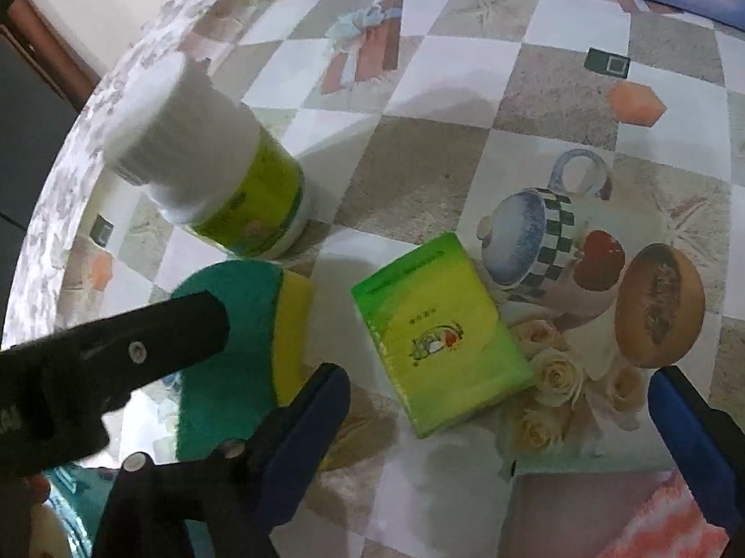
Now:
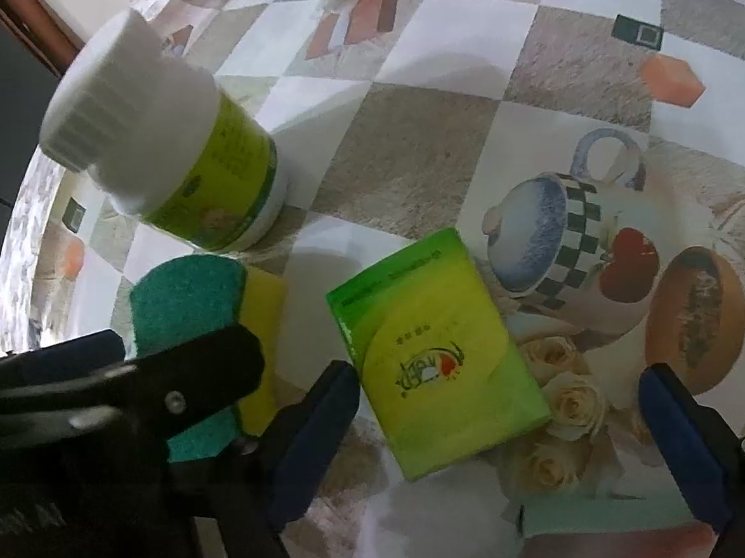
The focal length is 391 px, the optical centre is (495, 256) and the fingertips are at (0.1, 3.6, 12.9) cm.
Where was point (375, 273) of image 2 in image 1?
[391, 268]
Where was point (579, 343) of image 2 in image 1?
[559, 324]
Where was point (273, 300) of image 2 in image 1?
[304, 297]
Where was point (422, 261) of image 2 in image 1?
[429, 259]
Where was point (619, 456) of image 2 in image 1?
[598, 421]
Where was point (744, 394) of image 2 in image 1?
[706, 366]
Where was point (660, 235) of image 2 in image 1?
[625, 235]
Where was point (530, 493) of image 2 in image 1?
[522, 453]
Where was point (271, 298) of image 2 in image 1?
[302, 296]
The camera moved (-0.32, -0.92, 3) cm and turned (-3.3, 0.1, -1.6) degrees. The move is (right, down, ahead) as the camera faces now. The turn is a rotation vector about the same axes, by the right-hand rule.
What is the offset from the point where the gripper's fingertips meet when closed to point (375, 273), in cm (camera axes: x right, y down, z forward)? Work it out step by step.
Same point in image 1: (391, 268)
Lens distortion: small
With the camera's turn undone = (391, 268) rotated by (3.3, -0.1, 1.6) degrees = (390, 243)
Parallax in y = 243 − 273 = -30 px
Pixels from centre = 243 − 256 = -13 px
Depth = (focal length × move down − pixels from centre × move ahead) / parallax = (391 × (-0.92) − (-13) × 3) / (-30) = (-359.72 − (-39)) / (-30) = -320.72 / (-30) = 10.7 cm
Right of the camera = (x − centre x) × depth / focal length = (375 − 495) × 10.7 / 391 = -3.3 cm
Down from the camera = (y − centre y) × depth / focal length = (273 − 256) × 10.7 / 391 = 0.5 cm
From the fingertips = (right, down, depth) − fingertips = (-3.3, 0.5, 10.7) − (0.1, 3.6, 12.9) = (-3.4, -3.1, -2.2) cm
Is that point where the fingertips would close? no
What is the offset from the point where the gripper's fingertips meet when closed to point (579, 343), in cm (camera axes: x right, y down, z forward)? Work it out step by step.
Same point in image 1: (559, 324)
Lens distortion: small
With the camera's turn undone = (559, 324) rotated by (3.3, -0.1, 1.6) degrees = (556, 303)
Parallax in y = 303 − 343 = -40 px
Pixels from centre = 303 − 256 = 47 px
Depth = (focal length × move down − pixels from centre × move ahead) / parallax = (391 × (-0.92) − 47 × 3) / (-40) = (-359.72 − 141) / (-40) = -500.72 / (-40) = 12.5 cm
Right of the camera ≈ 2.8 cm
Down from the camera ≈ 2.9 cm
From the fingertips = (right, down, depth) − fingertips = (2.8, 2.9, 12.5) − (0.1, 3.6, 12.9) = (2.7, -0.7, -0.4) cm
Is that point where the fingertips would close? maybe
